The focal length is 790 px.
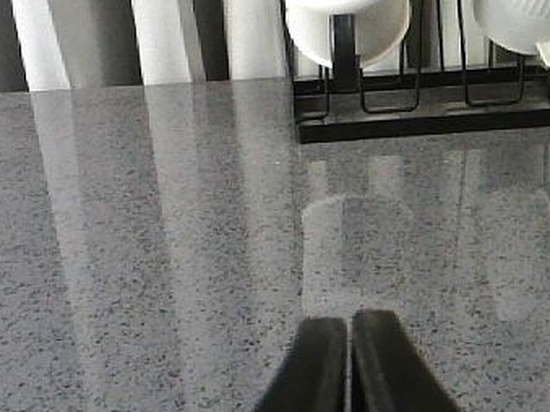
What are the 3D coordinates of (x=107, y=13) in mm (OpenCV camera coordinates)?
(-157, -183, 773)

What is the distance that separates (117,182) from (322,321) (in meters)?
0.459

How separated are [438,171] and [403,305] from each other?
0.545ft

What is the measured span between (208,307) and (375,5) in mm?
233

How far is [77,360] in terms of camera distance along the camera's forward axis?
36.5cm

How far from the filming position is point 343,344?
103 mm

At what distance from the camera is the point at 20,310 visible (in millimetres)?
410

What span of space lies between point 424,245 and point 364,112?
0.219m

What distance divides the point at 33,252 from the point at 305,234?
0.152m

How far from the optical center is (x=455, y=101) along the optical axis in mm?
637

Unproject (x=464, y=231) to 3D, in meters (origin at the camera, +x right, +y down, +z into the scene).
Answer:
(0.106, 0.014, 0.437)

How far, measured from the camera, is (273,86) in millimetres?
736

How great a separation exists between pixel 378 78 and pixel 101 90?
0.265 meters

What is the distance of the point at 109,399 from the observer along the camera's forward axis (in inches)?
13.29

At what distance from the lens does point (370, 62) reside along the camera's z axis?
0.566m

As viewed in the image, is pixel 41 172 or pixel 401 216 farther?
pixel 41 172

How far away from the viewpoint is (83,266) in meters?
0.445

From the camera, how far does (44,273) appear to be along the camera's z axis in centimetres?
44.3

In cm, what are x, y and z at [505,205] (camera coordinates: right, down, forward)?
(13.7, 0.0, 46.4)

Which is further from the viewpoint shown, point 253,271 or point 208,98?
point 208,98

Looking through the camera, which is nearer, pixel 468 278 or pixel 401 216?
pixel 468 278

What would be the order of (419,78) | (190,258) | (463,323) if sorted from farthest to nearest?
(419,78)
(190,258)
(463,323)

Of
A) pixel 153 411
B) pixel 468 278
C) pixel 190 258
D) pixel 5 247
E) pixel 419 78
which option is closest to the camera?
pixel 153 411
